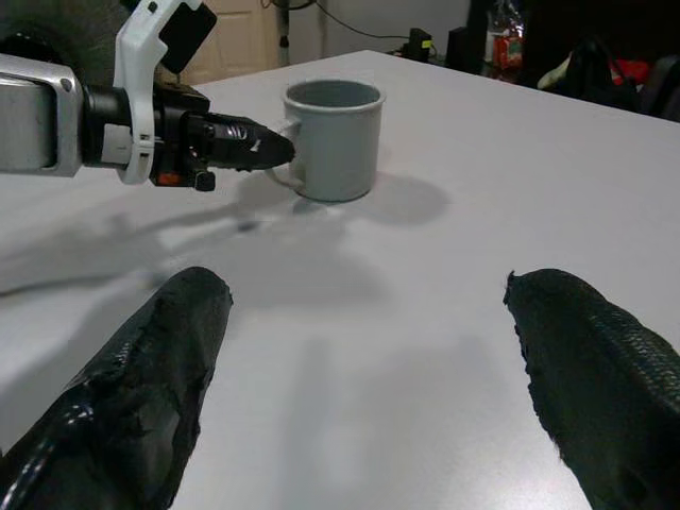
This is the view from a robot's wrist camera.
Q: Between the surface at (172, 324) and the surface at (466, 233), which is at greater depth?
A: surface at (466, 233)
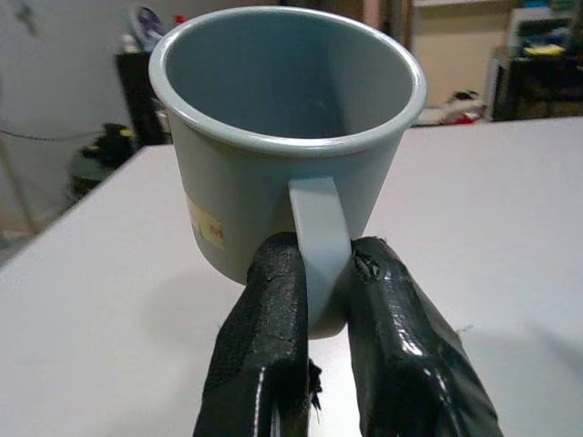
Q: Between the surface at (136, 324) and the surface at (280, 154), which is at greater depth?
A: surface at (136, 324)
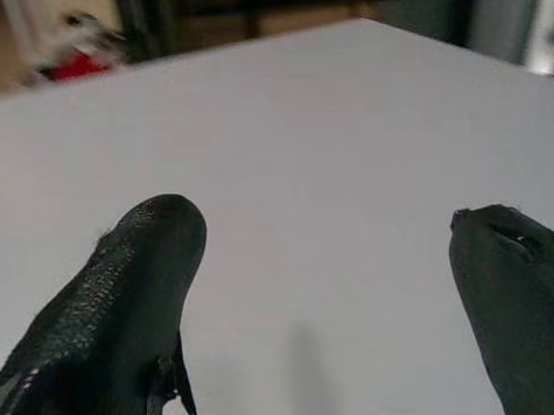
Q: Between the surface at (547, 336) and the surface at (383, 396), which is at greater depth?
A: surface at (383, 396)
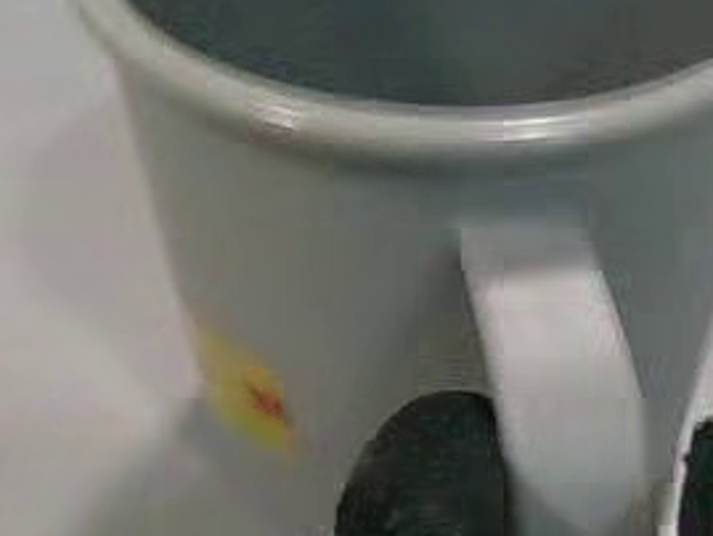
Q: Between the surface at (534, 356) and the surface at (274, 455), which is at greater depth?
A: surface at (274, 455)
